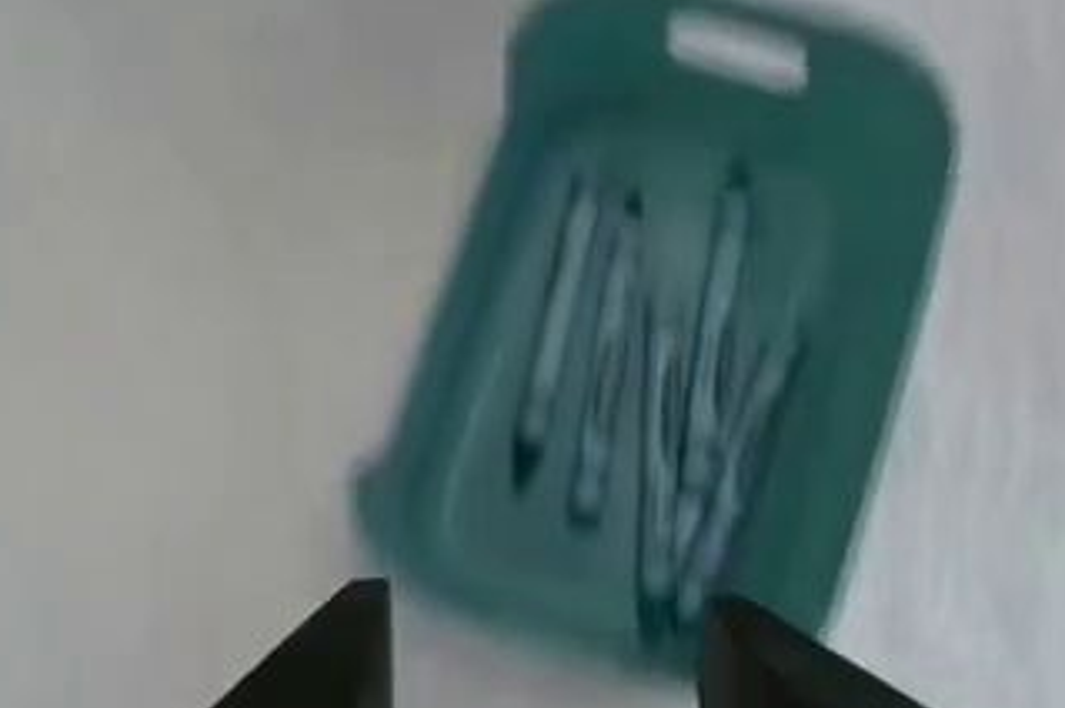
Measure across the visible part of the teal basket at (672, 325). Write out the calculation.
Actual size ≈ 16.3 cm
Edges: (559, 647), (773, 4)
Apparent size = √((773 - 559)² + (647 - 4)²) = 678 px
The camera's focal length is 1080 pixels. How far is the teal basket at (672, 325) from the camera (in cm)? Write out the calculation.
Depth = focal length × actual size / apparent size = 1080 × 16.3 / 678 = 26.0 cm
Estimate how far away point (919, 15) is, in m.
0.311
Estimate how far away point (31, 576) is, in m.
0.289
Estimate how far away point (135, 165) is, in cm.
31.3
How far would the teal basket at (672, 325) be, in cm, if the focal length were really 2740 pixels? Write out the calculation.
Depth = focal length × actual size / apparent size = 2740 × 16.3 / 678 = 65.9 cm
